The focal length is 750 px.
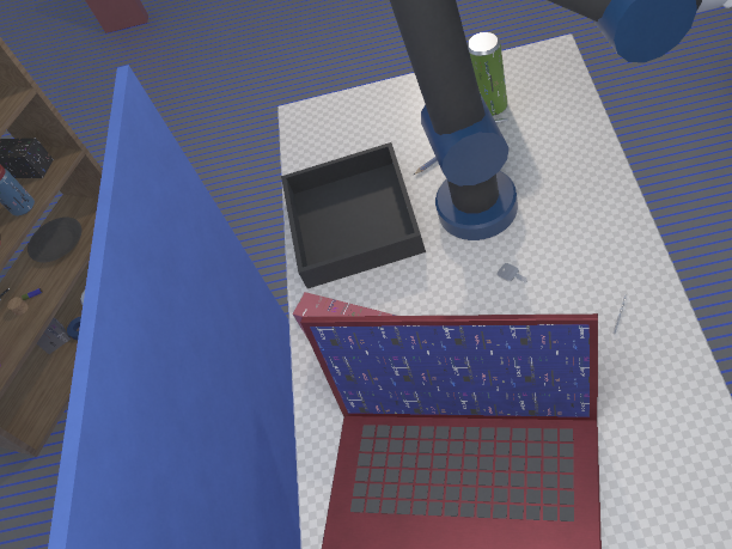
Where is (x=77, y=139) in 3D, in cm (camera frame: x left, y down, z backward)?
(74.5, -35.1, -201.6)

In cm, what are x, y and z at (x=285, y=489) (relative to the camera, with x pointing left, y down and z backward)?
(16.8, 45.2, -158.9)

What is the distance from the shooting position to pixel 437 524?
86.3 centimetres

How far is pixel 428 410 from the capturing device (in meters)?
0.930

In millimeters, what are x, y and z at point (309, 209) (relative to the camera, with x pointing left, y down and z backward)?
(90, -103, -1212)

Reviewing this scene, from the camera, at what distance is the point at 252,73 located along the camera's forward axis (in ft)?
9.161

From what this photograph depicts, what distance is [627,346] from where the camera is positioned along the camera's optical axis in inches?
37.11

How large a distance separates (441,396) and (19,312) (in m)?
1.512

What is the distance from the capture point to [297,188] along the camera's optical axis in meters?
1.231

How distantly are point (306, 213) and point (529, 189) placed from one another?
35.4cm

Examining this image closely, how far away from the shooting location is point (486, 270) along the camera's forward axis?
1.064 metres

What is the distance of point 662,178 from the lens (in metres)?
2.073

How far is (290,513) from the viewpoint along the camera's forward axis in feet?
5.191

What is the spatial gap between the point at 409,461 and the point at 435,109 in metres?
0.436

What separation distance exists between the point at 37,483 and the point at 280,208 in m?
1.009

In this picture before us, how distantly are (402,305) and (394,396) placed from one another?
0.182 metres

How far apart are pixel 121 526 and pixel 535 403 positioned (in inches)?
20.49

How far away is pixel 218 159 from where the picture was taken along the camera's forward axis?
2.564 meters
